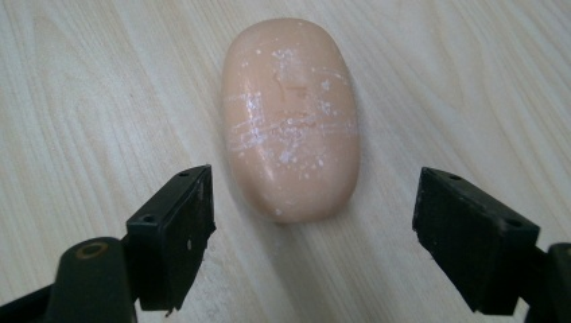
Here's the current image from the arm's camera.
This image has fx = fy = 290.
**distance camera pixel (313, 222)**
around 14.0 centimetres

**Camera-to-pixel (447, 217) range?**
around 7.8 centimetres

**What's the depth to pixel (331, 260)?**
around 13.8 centimetres

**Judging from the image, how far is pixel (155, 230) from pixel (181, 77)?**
around 10.6 centimetres

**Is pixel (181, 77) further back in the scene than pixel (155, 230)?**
yes

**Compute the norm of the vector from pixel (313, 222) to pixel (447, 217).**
around 7.0 centimetres

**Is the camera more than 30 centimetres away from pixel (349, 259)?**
no

